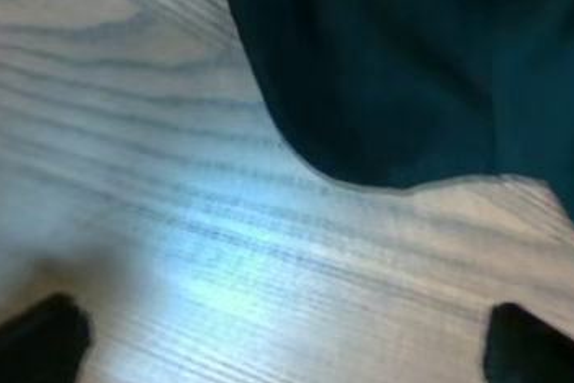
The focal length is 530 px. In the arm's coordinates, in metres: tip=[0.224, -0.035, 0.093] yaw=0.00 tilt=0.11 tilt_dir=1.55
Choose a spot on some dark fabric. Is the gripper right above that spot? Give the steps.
Dark fabric: pixel (517, 2)
Where the gripper would land: (282, 133)
Offset right in the image ≈ 0.078 m
Offset up in the image ≈ 0.048 m
Image right, in the arm's axes = (cos(yaw), sin(yaw)) = (cos(0.00), sin(0.00)) = (1.000, 0.000)
Image up, in the arm's axes = (-sin(yaw), cos(yaw)) = (0.000, 1.000)
Move = offset right * image right + offset up * image up = 0.078 * (1.000, 0.000) + 0.048 * (0.000, 1.000) = (0.078, 0.048) m
Goal = tip + move = (0.224, -0.035) + (0.078, 0.048) = (0.302, 0.013) m
Length of the move = sqrt(0.078^2 + 0.048^2) = 0.092 m
Lined up (within 0.02 m)? 0.092 >= 0.02, so no
